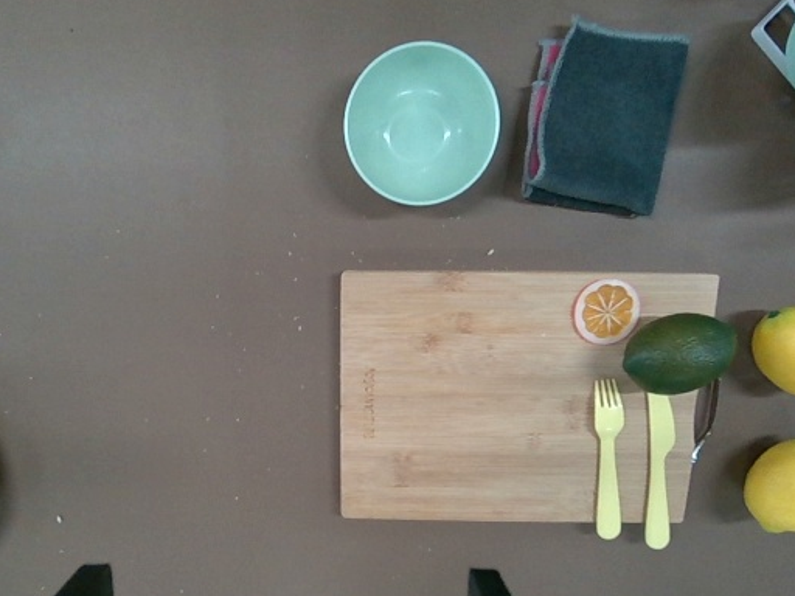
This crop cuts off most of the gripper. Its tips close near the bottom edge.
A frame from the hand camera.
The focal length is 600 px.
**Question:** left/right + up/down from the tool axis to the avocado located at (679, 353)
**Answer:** Right 286 mm, then up 32 mm

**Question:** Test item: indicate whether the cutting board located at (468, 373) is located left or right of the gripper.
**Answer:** Right

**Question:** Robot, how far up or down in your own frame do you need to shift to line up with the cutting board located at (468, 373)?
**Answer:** Up 7 mm

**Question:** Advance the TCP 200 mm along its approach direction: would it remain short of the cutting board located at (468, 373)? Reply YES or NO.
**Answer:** YES

